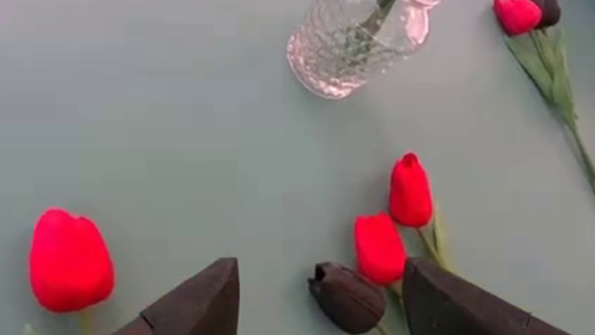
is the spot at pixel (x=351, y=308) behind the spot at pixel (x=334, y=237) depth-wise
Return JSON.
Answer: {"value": false}
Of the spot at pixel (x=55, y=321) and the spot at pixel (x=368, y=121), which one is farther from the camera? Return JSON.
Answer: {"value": "spot at pixel (x=368, y=121)"}
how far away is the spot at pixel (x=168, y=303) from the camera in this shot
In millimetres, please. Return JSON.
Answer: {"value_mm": 77}
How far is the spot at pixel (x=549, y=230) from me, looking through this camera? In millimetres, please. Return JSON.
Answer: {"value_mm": 407}
